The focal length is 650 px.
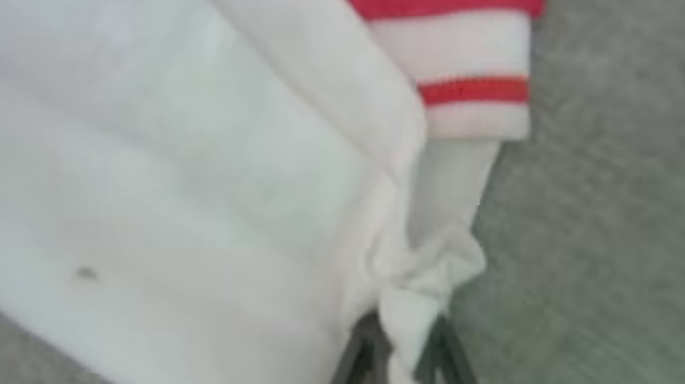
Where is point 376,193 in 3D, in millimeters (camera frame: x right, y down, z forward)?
(6, 0, 106)

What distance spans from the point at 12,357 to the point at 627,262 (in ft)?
0.356

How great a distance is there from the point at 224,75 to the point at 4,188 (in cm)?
4.3

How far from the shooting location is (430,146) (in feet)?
0.346

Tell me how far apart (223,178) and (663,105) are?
7.1cm

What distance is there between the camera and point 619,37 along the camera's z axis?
9.7 cm

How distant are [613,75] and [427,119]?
29 mm

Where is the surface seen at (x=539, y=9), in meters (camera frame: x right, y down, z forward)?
(0.029, -0.027, 0.099)

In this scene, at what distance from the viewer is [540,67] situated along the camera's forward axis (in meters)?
0.099

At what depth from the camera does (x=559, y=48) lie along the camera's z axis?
0.323 feet

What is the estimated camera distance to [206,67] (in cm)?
11.2

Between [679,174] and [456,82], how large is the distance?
37 mm

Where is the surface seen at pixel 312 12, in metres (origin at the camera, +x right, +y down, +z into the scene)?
(-0.005, -0.028, 0.109)

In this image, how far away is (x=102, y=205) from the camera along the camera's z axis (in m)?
0.113

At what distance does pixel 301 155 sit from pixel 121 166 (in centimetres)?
3.1

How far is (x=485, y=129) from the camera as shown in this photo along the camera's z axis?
0.102 metres

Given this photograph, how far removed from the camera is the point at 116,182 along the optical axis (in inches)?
4.48

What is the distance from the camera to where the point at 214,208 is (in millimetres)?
113
